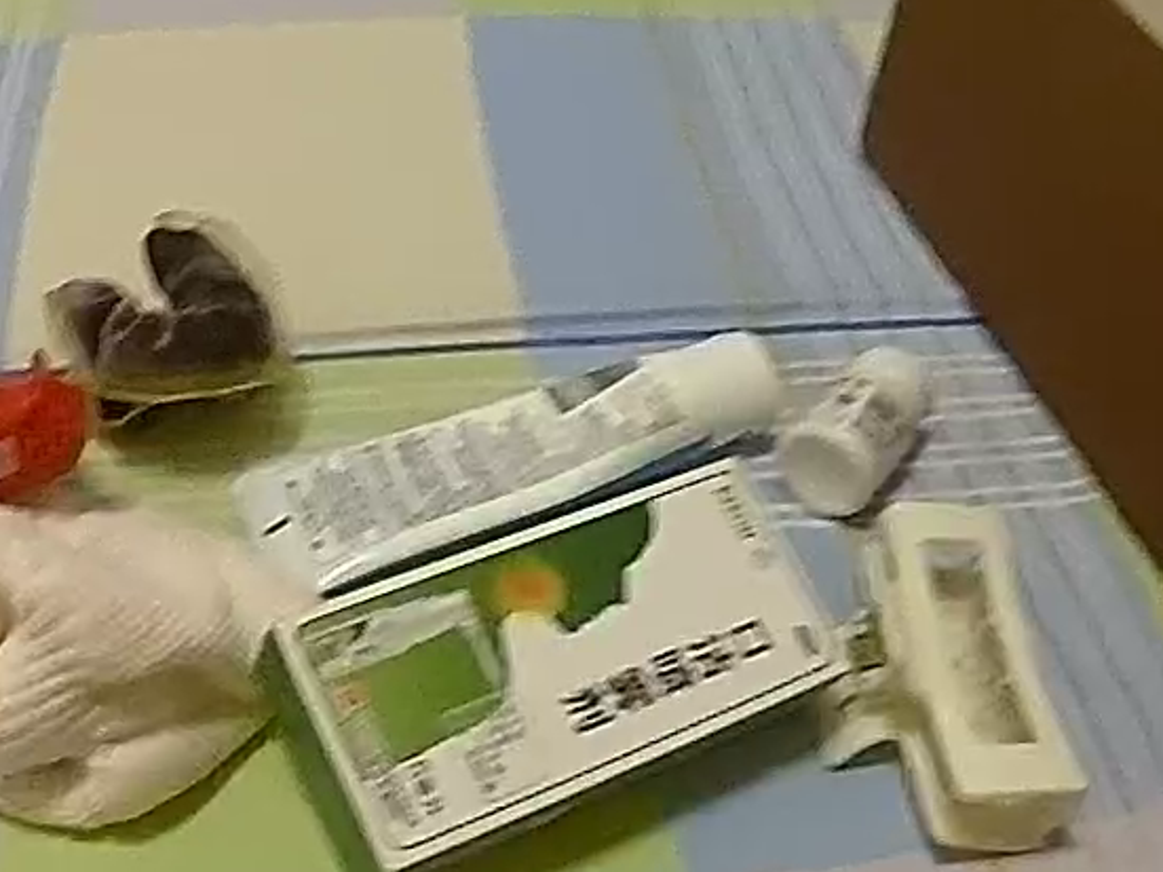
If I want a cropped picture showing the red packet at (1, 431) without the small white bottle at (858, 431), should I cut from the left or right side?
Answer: right
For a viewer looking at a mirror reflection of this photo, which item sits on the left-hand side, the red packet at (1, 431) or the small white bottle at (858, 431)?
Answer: the small white bottle
